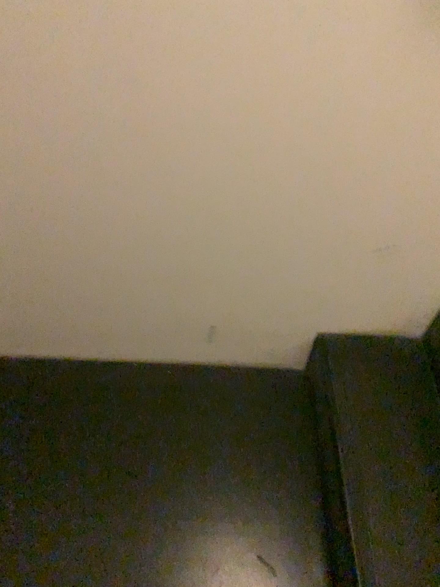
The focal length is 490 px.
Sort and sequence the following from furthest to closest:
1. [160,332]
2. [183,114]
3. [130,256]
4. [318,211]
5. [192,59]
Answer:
[160,332] > [130,256] > [318,211] > [183,114] > [192,59]

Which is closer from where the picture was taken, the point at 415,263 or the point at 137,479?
the point at 415,263

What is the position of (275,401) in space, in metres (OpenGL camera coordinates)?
(0.15, -0.31, -1.32)

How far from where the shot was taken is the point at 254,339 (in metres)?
1.29

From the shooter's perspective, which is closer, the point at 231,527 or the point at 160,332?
the point at 231,527

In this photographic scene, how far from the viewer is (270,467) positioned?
1.20 m

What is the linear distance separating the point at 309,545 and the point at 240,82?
0.97 metres

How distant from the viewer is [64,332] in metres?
1.27

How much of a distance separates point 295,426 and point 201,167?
2.42 feet

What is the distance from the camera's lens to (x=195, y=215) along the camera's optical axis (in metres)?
0.97

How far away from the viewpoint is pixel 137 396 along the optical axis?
51.2 inches

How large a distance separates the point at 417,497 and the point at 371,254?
51 cm

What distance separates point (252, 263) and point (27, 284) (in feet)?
1.72

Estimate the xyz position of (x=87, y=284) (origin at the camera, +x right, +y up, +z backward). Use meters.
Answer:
(-0.31, 0.01, -1.13)

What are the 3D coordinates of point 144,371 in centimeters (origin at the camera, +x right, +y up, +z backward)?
(-21, -23, -135)

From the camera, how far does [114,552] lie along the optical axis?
105 centimetres

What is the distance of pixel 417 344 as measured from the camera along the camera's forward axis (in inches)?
48.6

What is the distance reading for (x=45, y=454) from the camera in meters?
1.18

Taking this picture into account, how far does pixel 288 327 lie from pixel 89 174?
634 mm

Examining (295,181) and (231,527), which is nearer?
(295,181)

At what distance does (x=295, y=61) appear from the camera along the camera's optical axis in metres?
0.73

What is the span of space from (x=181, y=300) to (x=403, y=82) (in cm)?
66

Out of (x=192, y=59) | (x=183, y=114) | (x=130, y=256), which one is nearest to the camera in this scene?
(x=192, y=59)
